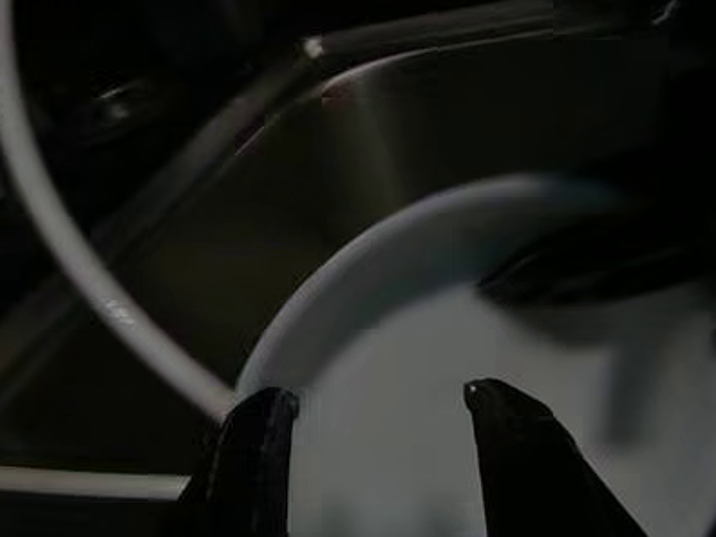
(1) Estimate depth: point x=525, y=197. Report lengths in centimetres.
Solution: 18.4 centimetres
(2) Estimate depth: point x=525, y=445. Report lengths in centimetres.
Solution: 8.8 centimetres
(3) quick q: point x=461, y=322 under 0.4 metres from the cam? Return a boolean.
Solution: true
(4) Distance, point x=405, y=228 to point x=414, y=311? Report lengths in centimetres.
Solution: 3.3 centimetres
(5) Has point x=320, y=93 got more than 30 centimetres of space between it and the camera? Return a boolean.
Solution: true
